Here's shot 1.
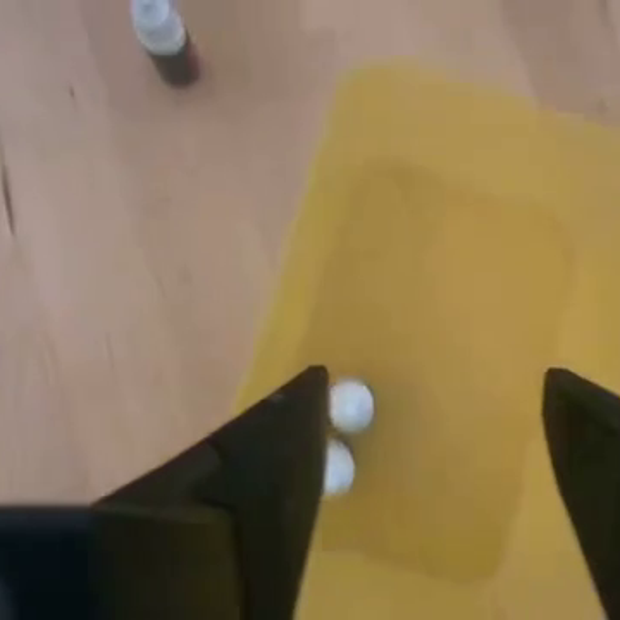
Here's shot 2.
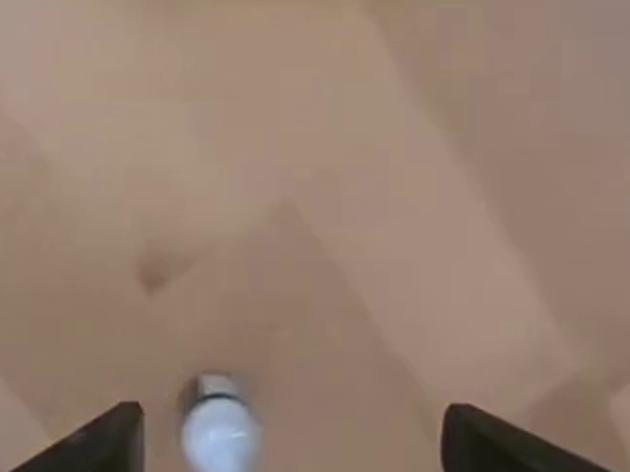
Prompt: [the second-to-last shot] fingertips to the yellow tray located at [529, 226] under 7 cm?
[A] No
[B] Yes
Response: A

